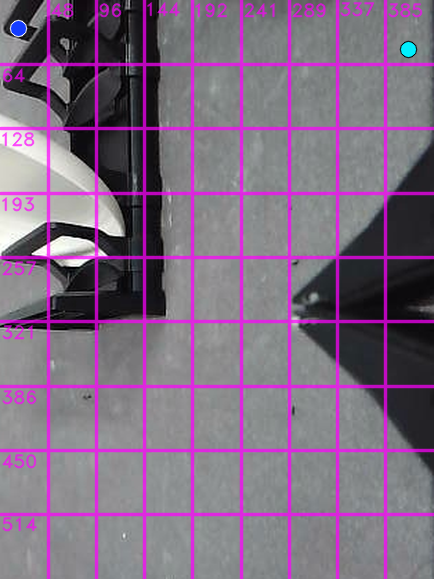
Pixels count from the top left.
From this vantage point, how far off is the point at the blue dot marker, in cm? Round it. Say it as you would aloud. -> Fifty centimetres.
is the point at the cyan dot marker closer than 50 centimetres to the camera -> Yes.
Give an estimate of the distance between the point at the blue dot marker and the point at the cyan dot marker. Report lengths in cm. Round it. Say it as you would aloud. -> Thirty-four centimetres.
